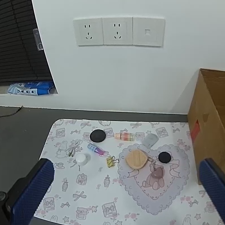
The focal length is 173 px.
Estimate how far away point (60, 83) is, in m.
0.59
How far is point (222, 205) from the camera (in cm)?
7.2
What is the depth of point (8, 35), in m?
0.49
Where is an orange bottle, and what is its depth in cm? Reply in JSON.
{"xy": [125, 136], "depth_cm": 57.3}
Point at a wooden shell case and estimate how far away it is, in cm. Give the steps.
Position in the image: (135, 160)
Edge pixels: (128, 152), (145, 165)
Apparent span = √((145 − 128)² + (165 − 152)²) = 21 px
True span ≈ 6.5 cm
Depth = focal length × true span / apparent span = 173 × 6.5 / 21 = 53.5 cm
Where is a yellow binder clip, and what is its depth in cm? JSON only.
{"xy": [110, 161], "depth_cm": 52.1}
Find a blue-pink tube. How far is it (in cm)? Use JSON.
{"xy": [95, 149], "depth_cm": 54.0}
